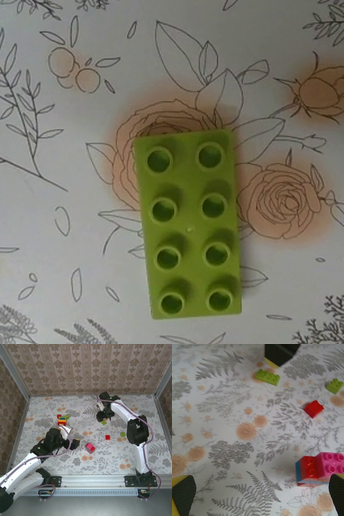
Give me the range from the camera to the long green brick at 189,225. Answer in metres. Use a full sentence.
The long green brick at 189,225 is at a depth of 0.145 metres.
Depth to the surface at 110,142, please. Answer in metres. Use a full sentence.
The distance from the camera to the surface at 110,142 comes out to 0.152 metres.
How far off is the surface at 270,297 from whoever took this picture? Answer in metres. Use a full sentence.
In this image, the depth of the surface at 270,297 is roughly 0.159 metres.
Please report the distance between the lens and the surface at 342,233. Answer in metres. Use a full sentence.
The range from the camera to the surface at 342,233 is 0.156 metres.
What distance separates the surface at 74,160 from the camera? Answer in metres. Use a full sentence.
As far as I can tell, the surface at 74,160 is 0.152 metres from the camera.
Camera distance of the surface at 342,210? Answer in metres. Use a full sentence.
In this image, the depth of the surface at 342,210 is roughly 0.155 metres.
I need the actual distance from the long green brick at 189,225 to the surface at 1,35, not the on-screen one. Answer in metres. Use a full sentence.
In the real scene, the long green brick at 189,225 and the surface at 1,35 are separated by 0.089 metres, point to point.
